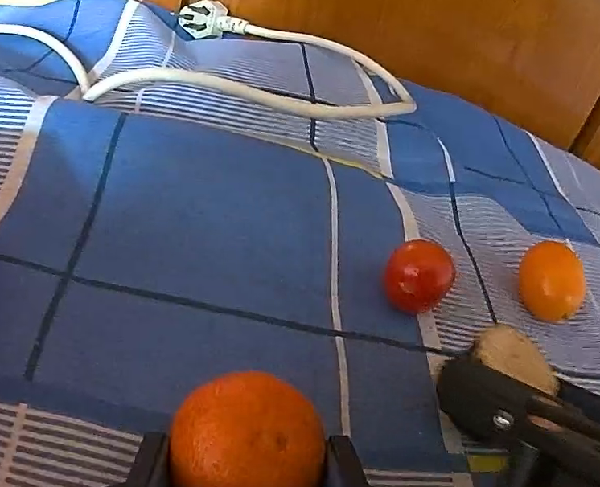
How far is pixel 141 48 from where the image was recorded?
0.924 ft

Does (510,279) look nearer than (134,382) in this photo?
No

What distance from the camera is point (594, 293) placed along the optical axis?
0.247 meters

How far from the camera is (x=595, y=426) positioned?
89mm

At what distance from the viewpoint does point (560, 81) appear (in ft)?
1.302

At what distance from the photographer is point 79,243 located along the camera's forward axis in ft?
0.521

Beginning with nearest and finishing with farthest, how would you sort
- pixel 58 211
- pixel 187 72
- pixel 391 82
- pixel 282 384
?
1. pixel 282 384
2. pixel 58 211
3. pixel 187 72
4. pixel 391 82

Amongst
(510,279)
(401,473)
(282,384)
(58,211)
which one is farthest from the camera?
(510,279)

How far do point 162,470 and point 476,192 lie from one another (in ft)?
0.745

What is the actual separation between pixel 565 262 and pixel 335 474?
0.541 feet

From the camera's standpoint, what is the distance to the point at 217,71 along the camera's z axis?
273mm

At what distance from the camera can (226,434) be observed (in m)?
0.096

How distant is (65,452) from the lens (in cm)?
10.5

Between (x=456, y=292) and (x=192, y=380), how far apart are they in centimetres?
12.2

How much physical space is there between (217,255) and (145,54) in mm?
174

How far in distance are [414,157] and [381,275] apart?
103 mm

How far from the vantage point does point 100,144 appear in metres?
0.187

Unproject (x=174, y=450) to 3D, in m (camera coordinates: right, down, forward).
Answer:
(-0.027, 0.045, 0.099)

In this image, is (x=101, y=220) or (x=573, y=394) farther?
(x=101, y=220)

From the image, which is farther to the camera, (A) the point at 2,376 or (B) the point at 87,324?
(B) the point at 87,324

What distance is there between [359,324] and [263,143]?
100 mm

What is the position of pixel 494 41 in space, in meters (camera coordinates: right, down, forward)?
(0.167, -0.176, 0.374)

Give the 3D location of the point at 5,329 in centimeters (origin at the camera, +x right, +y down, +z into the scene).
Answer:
(-8.6, 2.3, 12.5)
